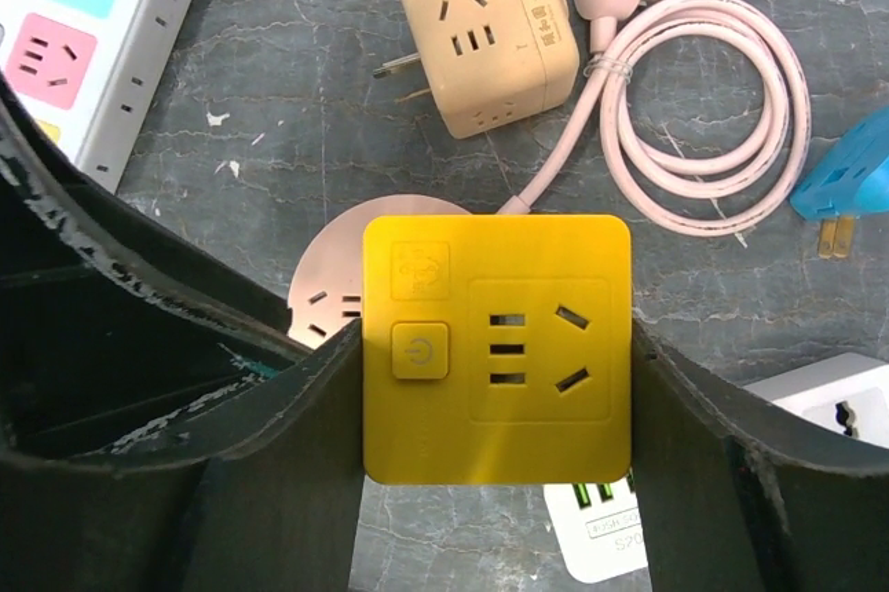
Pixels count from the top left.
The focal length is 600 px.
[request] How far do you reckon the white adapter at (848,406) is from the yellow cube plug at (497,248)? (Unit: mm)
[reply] 192mm
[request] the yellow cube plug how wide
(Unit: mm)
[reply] 58mm
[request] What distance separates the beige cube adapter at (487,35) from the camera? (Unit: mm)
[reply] 222mm
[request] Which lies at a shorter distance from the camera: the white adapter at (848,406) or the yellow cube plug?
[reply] the yellow cube plug
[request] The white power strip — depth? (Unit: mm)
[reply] 251mm
